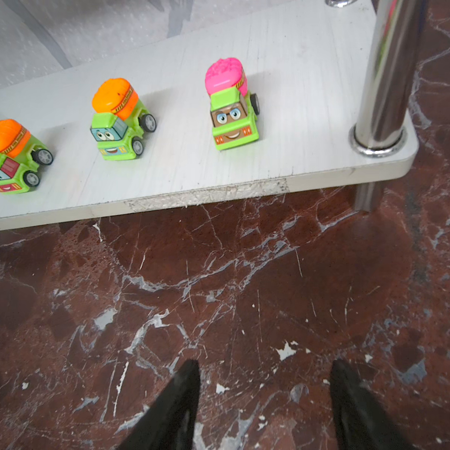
Q1. If the orange-topped lime truck seen at (124, 119) were pushed sideways until it fit snugly against the pink-topped toy truck seen at (234, 104), which way would it travel in the photo, left or right?
A1. right

Q2. To list the orange-topped lime truck seen at (124, 119) after the pink-topped toy truck seen at (234, 104) when naming things across the image from one edge to the other, which edge, right or left, do you begin at?
A2. right

